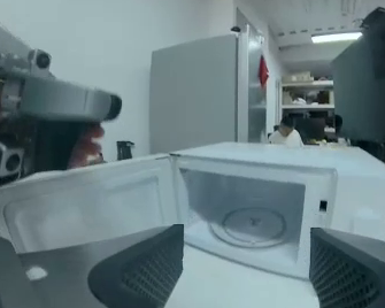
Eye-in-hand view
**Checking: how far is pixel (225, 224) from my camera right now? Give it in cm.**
46.9 centimetres

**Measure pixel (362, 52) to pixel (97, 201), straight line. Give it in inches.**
55.6 inches

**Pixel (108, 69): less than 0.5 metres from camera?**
no

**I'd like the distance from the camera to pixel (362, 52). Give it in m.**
0.624 metres

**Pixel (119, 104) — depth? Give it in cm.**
16.0 centimetres

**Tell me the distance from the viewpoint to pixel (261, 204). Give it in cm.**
51.3 centimetres

